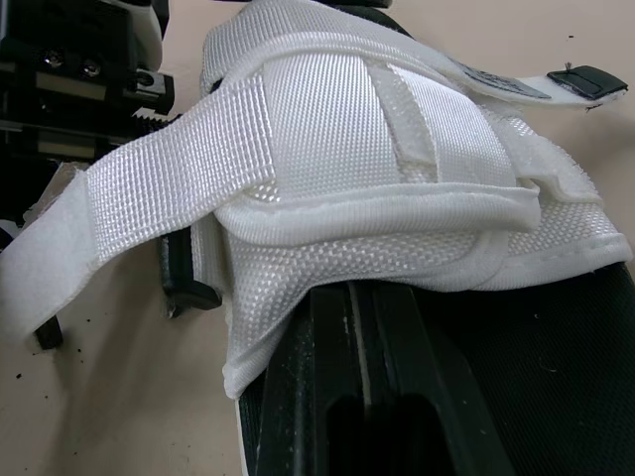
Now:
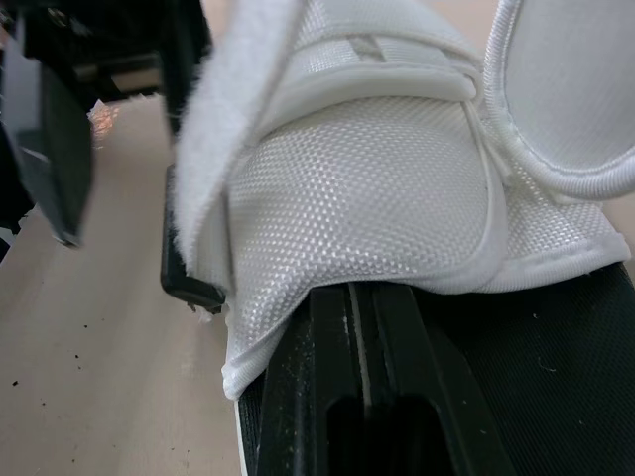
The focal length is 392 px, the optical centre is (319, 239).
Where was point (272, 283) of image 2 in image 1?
[269, 282]
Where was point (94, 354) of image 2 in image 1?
[96, 348]
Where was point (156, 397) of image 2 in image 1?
[157, 392]
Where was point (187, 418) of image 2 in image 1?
[187, 414]
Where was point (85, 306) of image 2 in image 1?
[87, 301]
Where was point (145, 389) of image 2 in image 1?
[146, 384]
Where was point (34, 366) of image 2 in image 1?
[36, 359]
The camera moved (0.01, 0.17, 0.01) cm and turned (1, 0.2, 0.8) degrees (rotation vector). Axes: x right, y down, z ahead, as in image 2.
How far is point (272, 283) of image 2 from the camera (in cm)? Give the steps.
Same point in image 1: (269, 282)
Lens distortion: small
Without the rotation = (269, 282) rotated by (-1, -0.2, -0.8) degrees = (268, 290)
Disparity in y = 290 − 283 = 7 px, too small to triangulate
Depth ≈ 7.3 cm
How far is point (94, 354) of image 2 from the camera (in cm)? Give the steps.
Same point in image 1: (96, 348)
Lens distortion: small
Without the rotation = (96, 348) rotated by (-1, -0.2, -0.8) degrees = (95, 359)
Disparity in y = 359 − 354 = 5 px, too small to triangulate
Depth ≈ 12.4 cm
